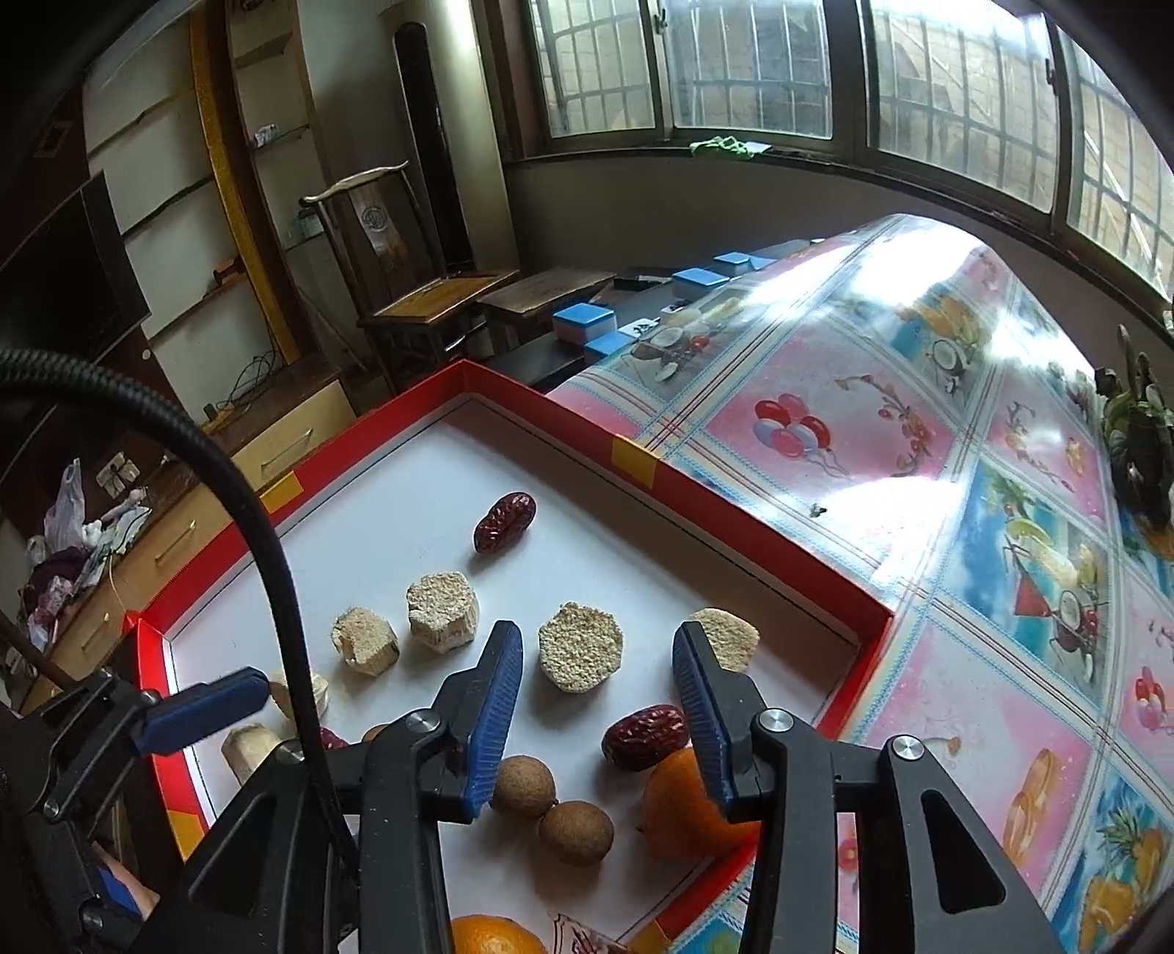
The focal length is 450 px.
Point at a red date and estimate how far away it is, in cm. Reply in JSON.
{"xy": [511, 514], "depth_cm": 18.8}
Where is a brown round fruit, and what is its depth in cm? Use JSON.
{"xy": [523, 789], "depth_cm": 11.4}
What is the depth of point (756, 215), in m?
1.007
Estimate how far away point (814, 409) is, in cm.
23.0
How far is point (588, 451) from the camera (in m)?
0.216
